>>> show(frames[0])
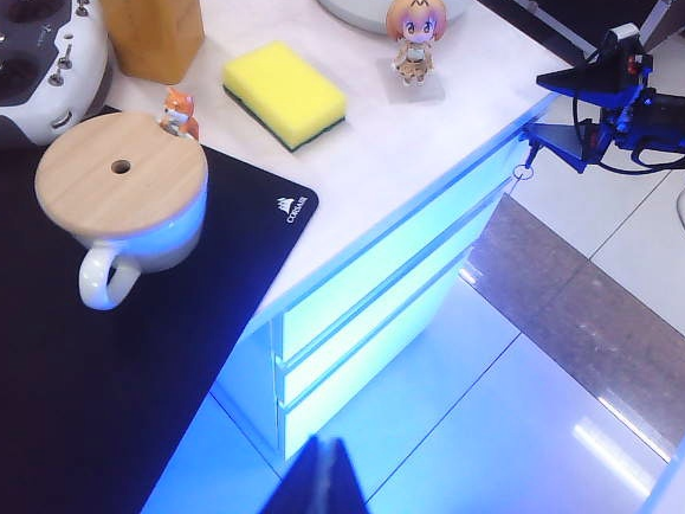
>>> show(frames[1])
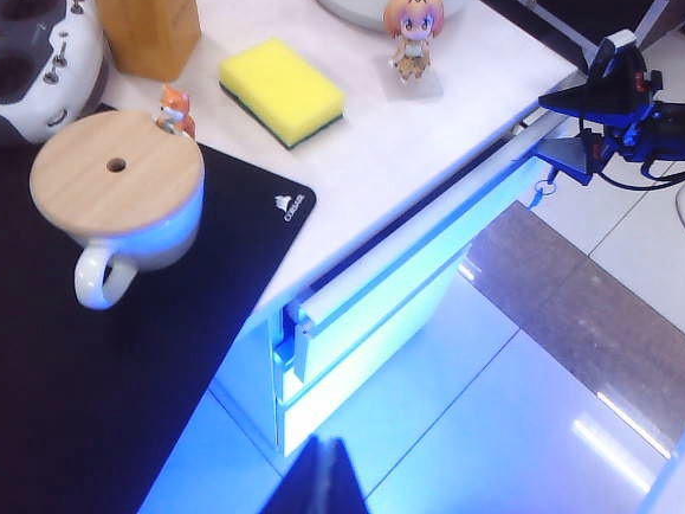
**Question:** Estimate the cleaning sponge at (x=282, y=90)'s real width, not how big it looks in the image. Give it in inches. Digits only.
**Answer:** 2.9

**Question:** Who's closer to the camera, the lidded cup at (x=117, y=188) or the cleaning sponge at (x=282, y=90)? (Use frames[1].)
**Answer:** lidded cup

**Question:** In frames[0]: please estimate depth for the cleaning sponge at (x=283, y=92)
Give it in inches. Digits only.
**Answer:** 19.1

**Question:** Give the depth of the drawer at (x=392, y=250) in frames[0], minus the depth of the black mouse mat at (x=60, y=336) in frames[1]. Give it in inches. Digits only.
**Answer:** 7.4

